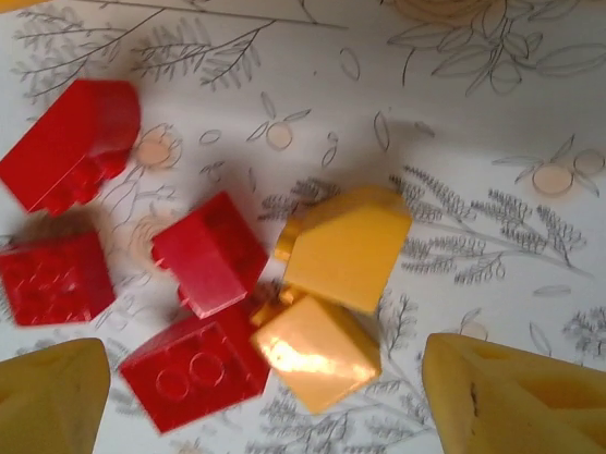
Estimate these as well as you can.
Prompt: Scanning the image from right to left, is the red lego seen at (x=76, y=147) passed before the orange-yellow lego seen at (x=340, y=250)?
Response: no

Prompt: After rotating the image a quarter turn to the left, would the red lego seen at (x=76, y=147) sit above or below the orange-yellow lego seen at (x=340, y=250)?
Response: below

